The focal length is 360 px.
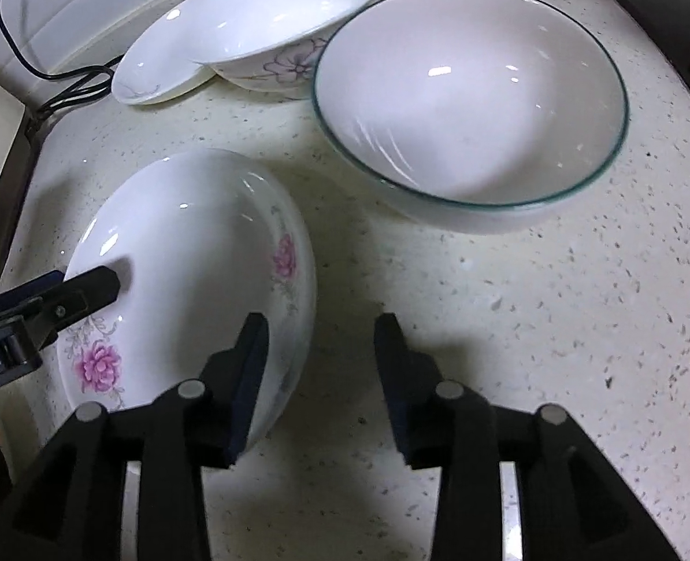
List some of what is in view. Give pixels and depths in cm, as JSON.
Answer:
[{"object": "green-rimmed bowl", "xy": [473, 104], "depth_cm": 12.2}]

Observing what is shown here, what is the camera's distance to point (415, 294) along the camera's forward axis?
0.389ft

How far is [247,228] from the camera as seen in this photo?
0.449 ft

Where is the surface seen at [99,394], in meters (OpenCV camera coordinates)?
(-0.107, 0.054, 0.125)

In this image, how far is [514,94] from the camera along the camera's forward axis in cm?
11.2

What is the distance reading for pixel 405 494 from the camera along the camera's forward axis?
0.100 metres

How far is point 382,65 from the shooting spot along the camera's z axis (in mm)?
110

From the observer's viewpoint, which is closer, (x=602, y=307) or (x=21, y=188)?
(x=602, y=307)

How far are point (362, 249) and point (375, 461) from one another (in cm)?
7.4

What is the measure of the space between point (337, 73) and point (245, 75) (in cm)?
4.5

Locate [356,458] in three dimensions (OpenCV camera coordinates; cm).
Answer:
(0.4, 5.9, 10.8)

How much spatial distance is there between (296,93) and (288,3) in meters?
0.066

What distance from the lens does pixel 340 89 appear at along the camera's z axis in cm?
10.0

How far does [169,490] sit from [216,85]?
0.212m

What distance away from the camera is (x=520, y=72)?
0.105 m

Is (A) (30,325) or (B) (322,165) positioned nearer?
(A) (30,325)

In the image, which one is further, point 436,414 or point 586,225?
point 586,225

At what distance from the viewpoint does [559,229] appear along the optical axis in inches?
4.34
